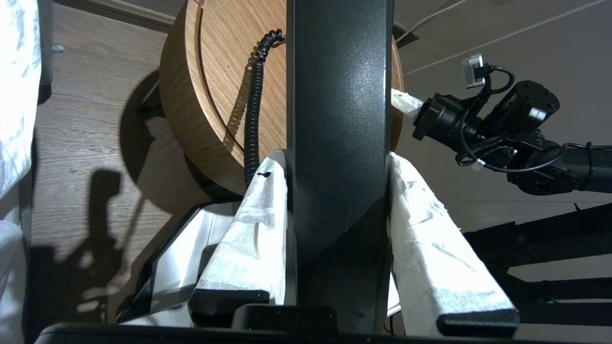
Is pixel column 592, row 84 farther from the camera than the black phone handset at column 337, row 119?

yes

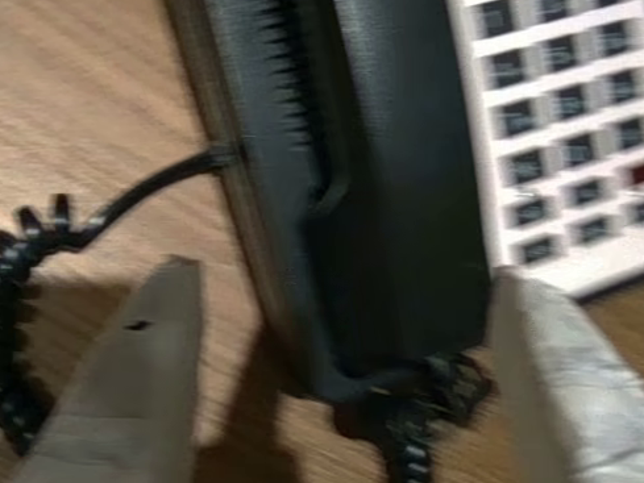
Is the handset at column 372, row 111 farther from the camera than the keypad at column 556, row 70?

no

